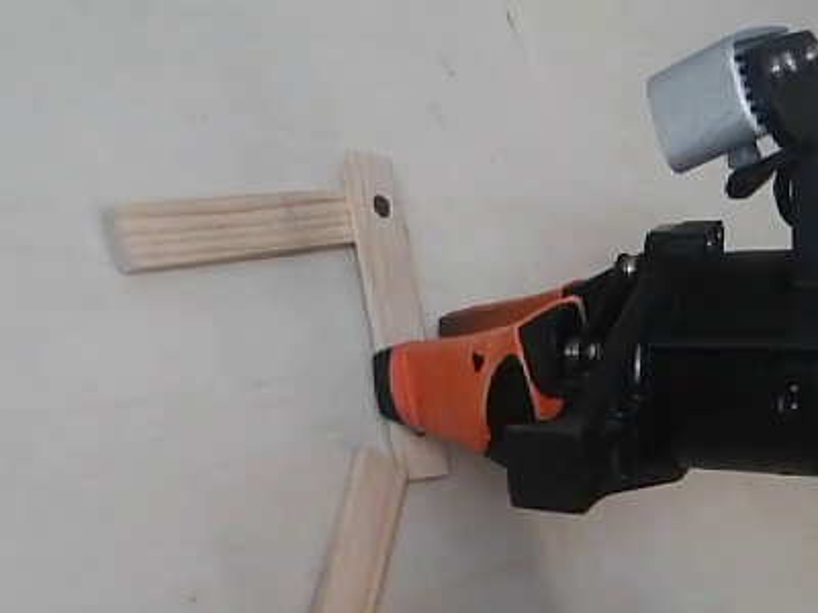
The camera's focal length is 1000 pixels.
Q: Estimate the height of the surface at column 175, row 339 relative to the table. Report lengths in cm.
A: 0.0 centimeters
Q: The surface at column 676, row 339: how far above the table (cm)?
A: 11.3 centimeters
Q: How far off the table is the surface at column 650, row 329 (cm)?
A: 10.8 centimeters
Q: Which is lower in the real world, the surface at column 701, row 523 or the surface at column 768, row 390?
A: the surface at column 701, row 523
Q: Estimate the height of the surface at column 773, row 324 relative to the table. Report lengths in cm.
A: 13.4 centimeters
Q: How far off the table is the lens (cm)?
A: 23.6 centimeters
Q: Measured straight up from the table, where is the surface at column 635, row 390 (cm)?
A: 10.4 centimeters
